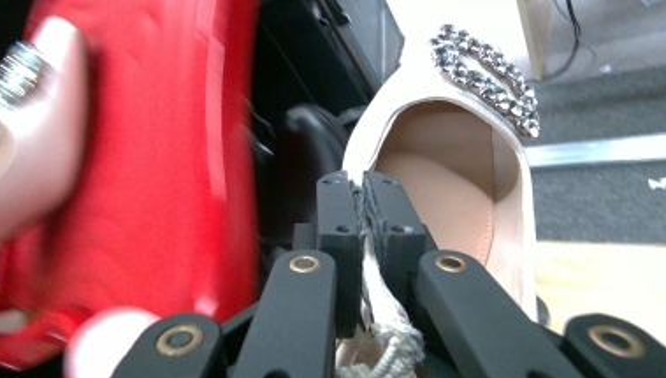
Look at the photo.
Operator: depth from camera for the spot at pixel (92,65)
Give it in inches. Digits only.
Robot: 9.7
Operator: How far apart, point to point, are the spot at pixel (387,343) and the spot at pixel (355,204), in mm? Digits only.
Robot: 40
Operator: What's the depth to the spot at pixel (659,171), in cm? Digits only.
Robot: 104.5
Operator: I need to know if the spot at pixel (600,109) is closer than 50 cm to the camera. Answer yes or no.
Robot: No.
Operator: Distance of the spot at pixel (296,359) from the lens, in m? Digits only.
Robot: 0.051
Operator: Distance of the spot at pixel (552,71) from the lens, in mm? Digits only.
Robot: 1454
